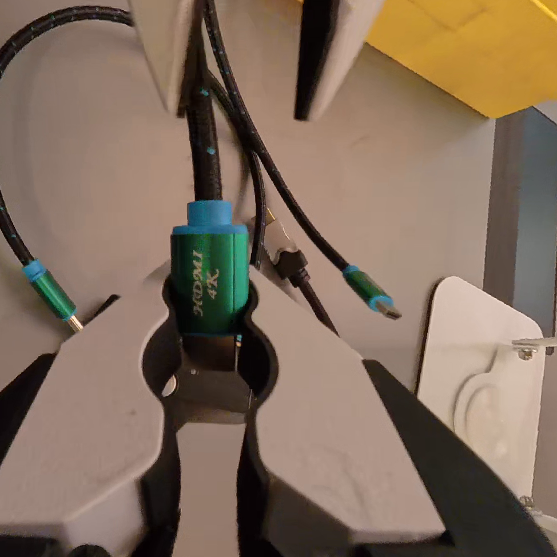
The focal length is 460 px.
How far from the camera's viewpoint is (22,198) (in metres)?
0.23

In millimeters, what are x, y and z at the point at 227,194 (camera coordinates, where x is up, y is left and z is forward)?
(55, 37, 309)

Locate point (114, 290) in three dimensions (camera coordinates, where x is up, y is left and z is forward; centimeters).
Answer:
(-0.7, 9.6, 25.4)

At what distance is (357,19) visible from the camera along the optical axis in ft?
0.34

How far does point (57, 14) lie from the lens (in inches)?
9.63

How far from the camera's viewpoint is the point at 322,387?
3.48 inches

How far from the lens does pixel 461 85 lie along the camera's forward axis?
1.472 ft

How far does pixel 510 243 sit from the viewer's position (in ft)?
1.62

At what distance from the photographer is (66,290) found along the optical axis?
0.780 ft

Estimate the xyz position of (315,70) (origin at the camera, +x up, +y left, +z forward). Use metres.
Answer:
(0.045, -0.007, 0.108)

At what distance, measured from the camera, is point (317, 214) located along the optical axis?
0.35 meters

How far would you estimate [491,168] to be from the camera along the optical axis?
490 mm
